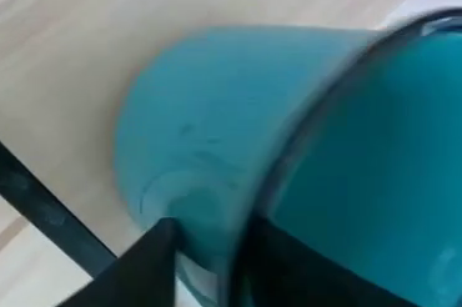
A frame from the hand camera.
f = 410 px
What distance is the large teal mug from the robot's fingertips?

8.6 cm

